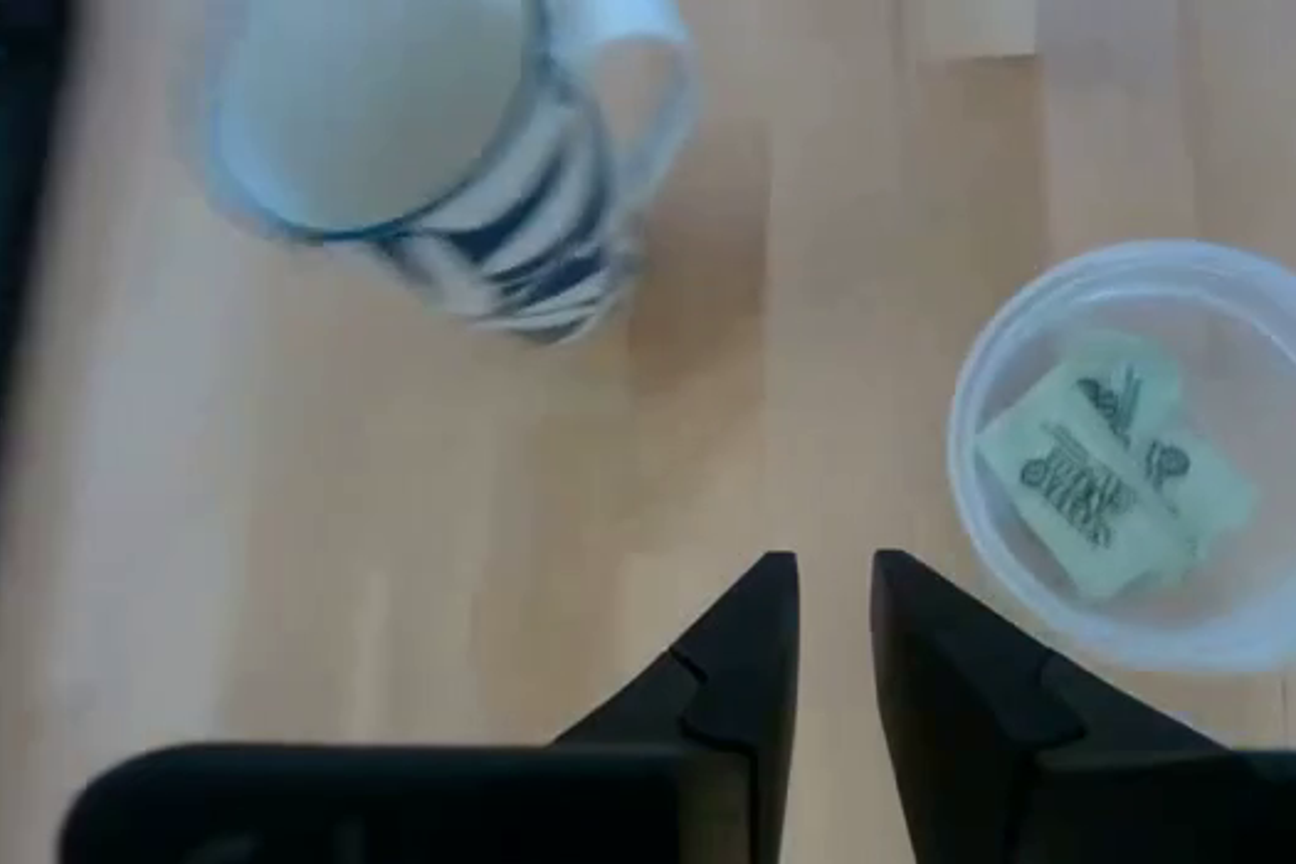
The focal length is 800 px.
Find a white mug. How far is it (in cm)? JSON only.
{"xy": [408, 144], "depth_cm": 17.2}
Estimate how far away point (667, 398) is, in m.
0.268
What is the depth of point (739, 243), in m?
0.275
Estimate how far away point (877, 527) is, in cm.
25.0
